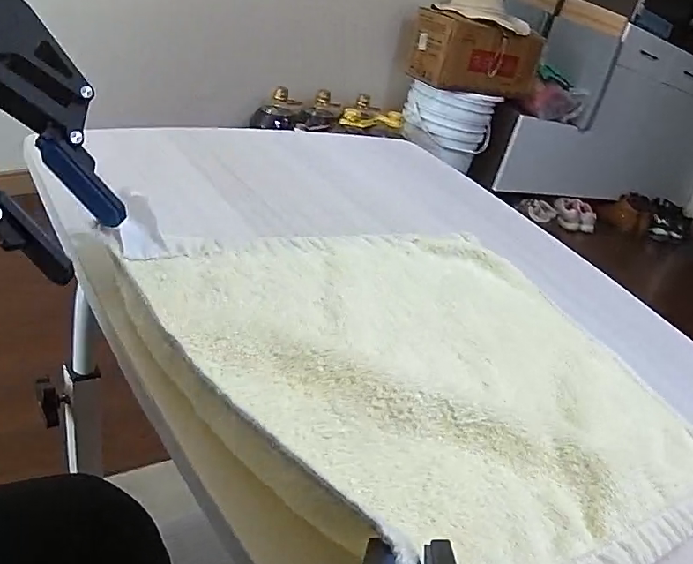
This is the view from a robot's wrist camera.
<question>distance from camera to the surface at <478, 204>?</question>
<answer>Looks like 57.8 centimeters.</answer>
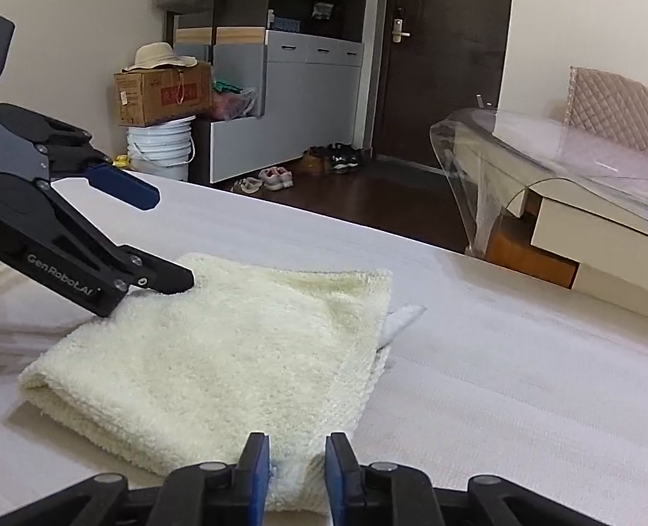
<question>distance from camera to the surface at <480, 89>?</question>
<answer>Looks like 304.4 centimeters.</answer>
